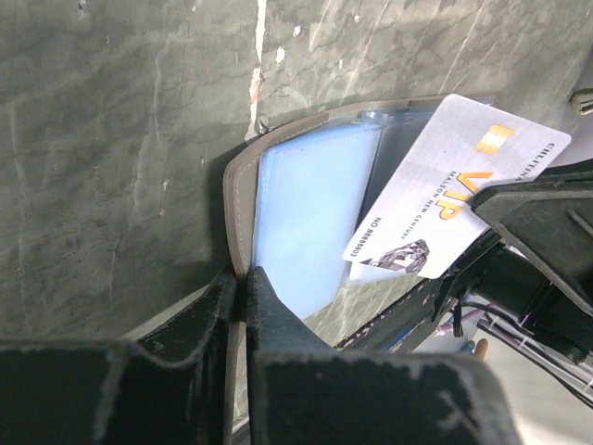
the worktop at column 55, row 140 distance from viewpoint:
8.5cm
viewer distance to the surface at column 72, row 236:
9.9cm
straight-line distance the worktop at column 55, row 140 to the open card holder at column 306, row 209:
8.8cm
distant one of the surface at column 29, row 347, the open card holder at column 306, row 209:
the open card holder at column 306, row 209
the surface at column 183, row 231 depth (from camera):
12.6cm
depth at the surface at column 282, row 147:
12.9cm
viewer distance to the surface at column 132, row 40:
8.7cm
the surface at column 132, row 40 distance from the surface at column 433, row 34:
14.1cm
